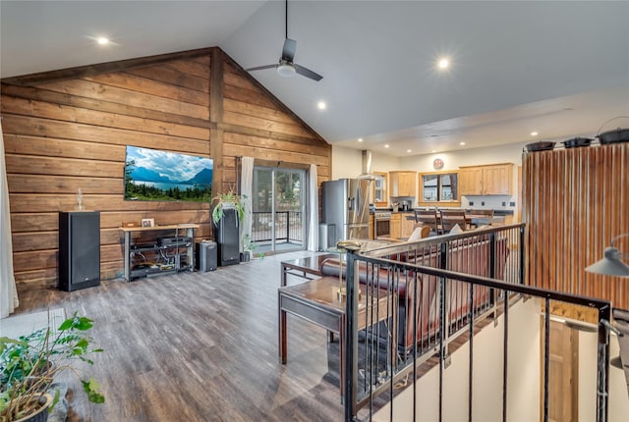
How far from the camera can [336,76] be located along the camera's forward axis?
19.1ft

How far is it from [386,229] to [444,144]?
2.82 meters

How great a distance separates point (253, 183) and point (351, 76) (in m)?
3.12

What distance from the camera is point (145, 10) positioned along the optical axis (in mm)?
3736

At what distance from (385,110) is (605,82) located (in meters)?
3.25

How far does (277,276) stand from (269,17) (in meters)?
4.43

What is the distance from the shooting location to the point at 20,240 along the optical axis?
4.30 m

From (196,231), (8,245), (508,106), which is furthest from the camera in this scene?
(196,231)

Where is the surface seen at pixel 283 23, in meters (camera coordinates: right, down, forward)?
(-0.53, -3.22, 5.21)

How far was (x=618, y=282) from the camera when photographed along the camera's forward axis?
358 centimetres

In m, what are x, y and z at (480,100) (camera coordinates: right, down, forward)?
(2.79, -1.86, 5.13)

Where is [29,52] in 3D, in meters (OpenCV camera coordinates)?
(-3.38, -1.89, 3.62)

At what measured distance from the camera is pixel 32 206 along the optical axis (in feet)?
14.4

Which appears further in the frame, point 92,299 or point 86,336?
point 92,299

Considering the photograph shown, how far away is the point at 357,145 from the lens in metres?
8.57

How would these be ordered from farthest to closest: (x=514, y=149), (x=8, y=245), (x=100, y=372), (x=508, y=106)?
(x=514, y=149) → (x=508, y=106) → (x=8, y=245) → (x=100, y=372)

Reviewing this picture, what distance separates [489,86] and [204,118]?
513 centimetres

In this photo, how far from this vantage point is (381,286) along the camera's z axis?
8.48 ft

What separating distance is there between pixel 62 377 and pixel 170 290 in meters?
2.13

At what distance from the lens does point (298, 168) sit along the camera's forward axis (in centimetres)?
775

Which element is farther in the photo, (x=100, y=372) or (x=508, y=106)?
(x=508, y=106)

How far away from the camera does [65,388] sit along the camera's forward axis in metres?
2.05

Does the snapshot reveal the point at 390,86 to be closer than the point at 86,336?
No
